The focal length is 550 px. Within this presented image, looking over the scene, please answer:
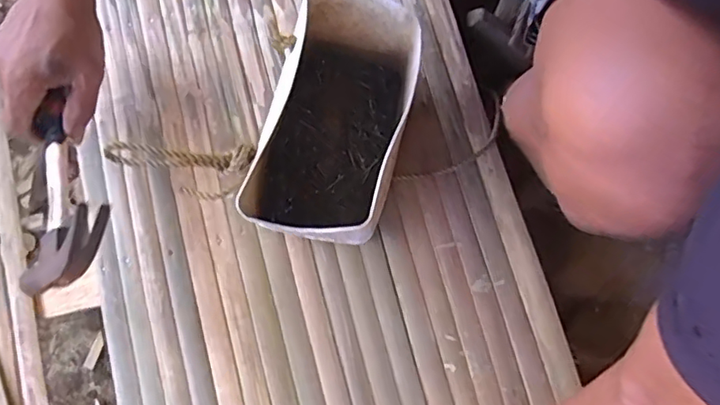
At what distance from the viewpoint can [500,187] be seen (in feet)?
1.753

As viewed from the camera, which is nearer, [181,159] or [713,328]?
[713,328]

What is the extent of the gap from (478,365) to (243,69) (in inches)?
14.02

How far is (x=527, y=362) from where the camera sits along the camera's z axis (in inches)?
20.06

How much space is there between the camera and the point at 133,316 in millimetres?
483

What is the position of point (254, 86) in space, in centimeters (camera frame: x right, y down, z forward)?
(-10.5, -11.5, 53.4)

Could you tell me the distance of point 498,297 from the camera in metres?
0.517

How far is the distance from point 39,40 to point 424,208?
1.161 feet

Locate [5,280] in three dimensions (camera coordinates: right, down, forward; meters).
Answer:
(-0.322, 0.071, 0.481)

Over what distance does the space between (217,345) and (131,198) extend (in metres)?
0.157

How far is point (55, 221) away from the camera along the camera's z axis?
0.415 metres

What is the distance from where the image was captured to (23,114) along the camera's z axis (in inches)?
15.79

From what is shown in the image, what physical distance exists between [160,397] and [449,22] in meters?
0.450

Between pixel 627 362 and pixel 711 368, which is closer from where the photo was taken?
pixel 711 368

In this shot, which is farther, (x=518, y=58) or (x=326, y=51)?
(x=518, y=58)

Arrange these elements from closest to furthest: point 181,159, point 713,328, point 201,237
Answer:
point 713,328 < point 181,159 < point 201,237

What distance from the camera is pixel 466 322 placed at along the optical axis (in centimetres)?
51.4

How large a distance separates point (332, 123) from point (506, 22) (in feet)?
0.763

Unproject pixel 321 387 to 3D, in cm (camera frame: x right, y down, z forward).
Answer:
(-3.5, 16.2, 49.2)

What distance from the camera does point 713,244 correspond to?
0.214m

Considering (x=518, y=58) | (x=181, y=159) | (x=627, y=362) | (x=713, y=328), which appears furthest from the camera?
(x=518, y=58)

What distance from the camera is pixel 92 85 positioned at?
426 millimetres

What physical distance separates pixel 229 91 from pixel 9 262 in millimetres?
256
